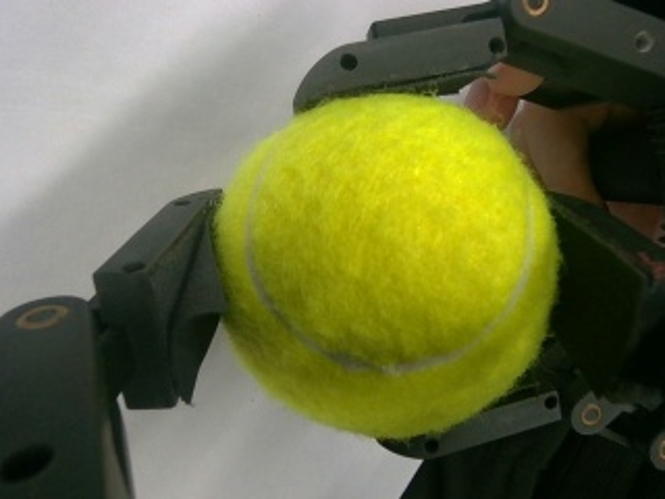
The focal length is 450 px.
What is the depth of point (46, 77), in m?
0.130
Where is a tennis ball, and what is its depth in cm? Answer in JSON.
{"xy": [387, 242], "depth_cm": 7.0}
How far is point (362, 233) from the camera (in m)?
0.071
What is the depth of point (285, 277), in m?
0.075
